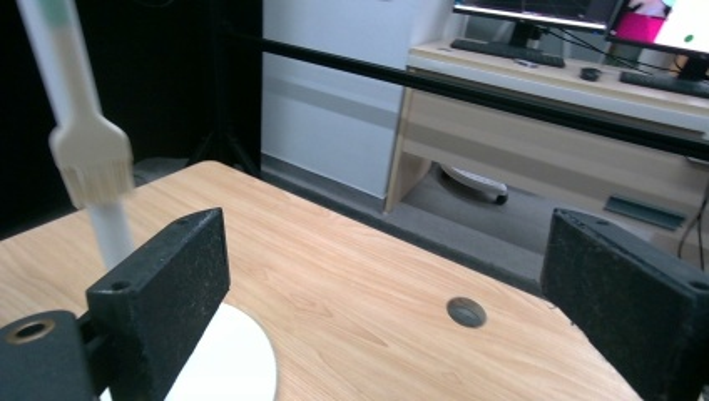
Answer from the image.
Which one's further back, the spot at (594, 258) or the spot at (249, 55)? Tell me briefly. The more distant is the spot at (249, 55).
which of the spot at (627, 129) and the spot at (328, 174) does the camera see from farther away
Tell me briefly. That's the spot at (328, 174).
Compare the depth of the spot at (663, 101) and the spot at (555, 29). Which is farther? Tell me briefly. The spot at (555, 29) is the more distant one.
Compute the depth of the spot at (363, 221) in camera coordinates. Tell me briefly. 1.65 meters, roughly.
